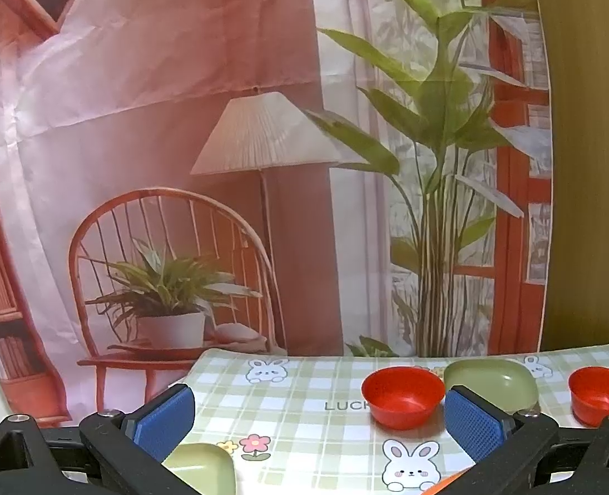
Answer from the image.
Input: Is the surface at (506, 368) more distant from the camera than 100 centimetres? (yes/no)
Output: No.
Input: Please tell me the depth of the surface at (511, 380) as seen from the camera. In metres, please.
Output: Approximately 0.52 metres.
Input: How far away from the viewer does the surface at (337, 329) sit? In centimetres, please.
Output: Approximately 70 centimetres.
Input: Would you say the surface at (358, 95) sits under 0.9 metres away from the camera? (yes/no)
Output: Yes.
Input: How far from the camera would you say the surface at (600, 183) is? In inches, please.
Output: Approximately 21 inches.
